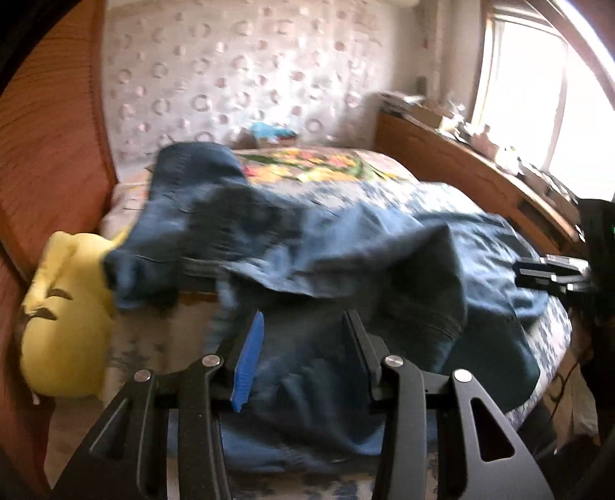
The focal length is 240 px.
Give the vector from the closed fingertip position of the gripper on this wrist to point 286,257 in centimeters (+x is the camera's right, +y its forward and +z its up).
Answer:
(-1.0, 2.9, 3.6)

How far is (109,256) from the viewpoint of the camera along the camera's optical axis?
0.455 feet

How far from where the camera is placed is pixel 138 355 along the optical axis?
15.0cm

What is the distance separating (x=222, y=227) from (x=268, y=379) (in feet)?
0.333

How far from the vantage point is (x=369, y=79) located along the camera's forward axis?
1.460 metres

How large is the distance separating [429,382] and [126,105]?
2.023m

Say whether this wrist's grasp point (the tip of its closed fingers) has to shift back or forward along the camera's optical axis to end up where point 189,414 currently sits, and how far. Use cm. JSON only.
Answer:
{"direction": "back", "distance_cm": 8.0}

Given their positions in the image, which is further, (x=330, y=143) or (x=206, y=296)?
(x=330, y=143)

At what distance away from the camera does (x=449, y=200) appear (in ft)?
1.316

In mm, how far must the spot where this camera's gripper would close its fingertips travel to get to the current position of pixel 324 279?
32

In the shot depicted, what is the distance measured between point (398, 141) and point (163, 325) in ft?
6.440

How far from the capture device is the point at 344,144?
5.998 feet

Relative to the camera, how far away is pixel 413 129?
143.0cm

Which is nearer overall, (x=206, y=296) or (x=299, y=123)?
(x=206, y=296)

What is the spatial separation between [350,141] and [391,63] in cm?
85.8

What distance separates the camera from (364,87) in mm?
1507

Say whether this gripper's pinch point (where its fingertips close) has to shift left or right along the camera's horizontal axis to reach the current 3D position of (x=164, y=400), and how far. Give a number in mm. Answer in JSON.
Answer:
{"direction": "left", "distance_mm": 46}

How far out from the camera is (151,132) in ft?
4.351

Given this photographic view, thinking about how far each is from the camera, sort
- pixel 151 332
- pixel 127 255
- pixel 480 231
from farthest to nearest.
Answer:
pixel 480 231
pixel 151 332
pixel 127 255

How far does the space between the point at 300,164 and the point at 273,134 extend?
74.3 centimetres

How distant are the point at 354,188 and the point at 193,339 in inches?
12.95

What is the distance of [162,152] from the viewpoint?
268 mm

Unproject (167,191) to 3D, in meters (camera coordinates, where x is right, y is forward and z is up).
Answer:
(-0.170, 0.258, 0.086)

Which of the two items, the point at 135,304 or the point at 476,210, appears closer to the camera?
the point at 135,304

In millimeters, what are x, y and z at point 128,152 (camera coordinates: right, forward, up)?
(-1334, 1350, 823)

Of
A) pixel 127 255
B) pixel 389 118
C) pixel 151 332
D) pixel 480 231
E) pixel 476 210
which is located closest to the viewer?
pixel 127 255

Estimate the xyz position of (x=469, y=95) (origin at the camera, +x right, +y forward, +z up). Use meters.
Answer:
(1.260, 1.122, 1.228)
